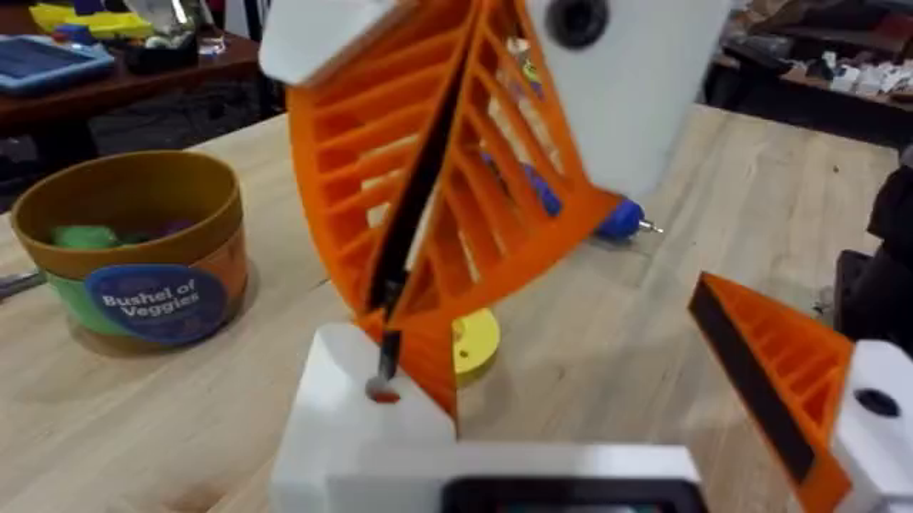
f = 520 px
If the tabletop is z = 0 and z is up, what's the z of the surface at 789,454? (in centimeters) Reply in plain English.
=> Its height is 16.4 centimetres.
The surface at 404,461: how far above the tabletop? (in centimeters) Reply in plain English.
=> It's 19.5 centimetres up.
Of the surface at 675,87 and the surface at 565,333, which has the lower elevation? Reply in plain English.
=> The surface at 565,333 is lower.
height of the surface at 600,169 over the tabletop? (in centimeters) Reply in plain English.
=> It's 24.6 centimetres up.
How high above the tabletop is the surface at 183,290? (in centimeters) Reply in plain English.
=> It's 5.8 centimetres up.
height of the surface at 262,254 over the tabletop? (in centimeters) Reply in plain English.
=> It's 0.0 centimetres up.
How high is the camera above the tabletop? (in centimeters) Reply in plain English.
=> It's 28.4 centimetres up.
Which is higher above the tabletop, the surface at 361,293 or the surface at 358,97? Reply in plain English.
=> The surface at 358,97 is higher.
